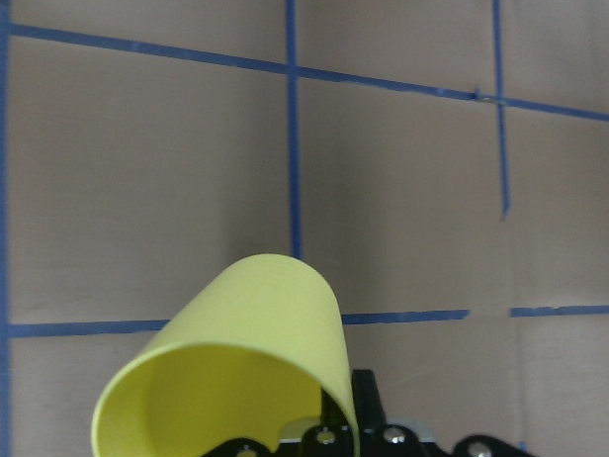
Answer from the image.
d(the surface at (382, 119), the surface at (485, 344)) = 26.3 centimetres
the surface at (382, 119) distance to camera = 47.3 centimetres
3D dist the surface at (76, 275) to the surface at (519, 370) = 45.3 centimetres
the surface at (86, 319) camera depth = 37.5 centimetres
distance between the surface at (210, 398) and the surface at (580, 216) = 51.6 centimetres
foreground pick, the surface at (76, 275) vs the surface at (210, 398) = the surface at (210, 398)
